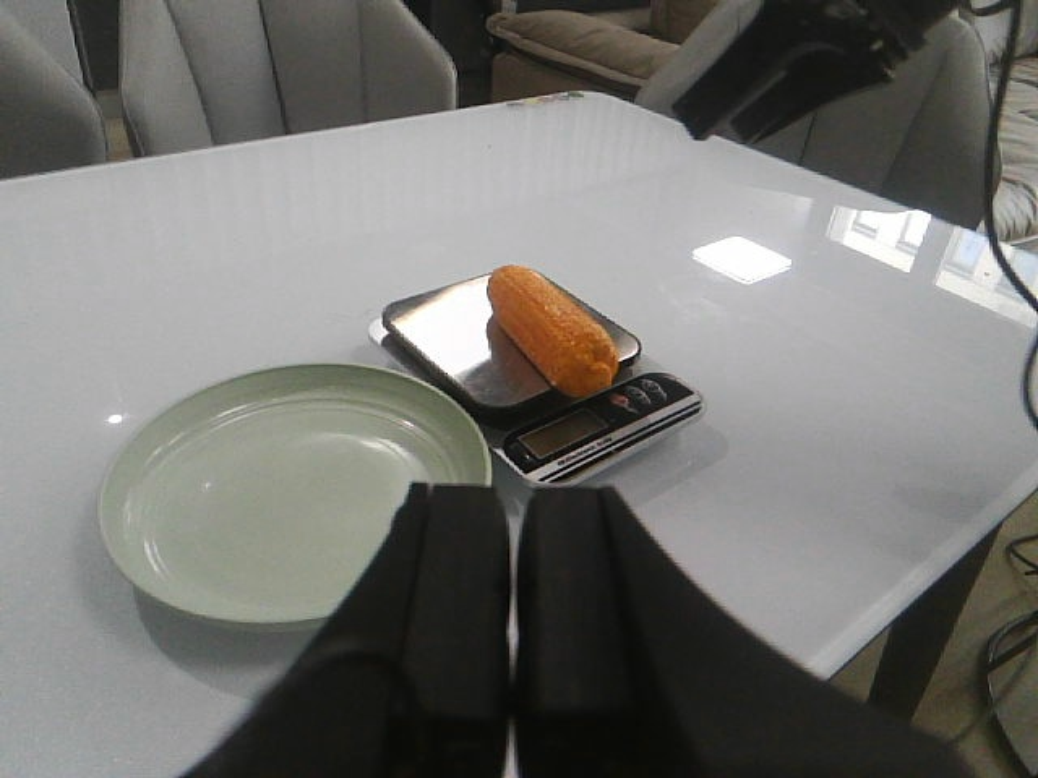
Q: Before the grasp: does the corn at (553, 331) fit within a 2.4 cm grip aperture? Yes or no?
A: No
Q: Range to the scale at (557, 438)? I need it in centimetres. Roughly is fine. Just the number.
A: 47
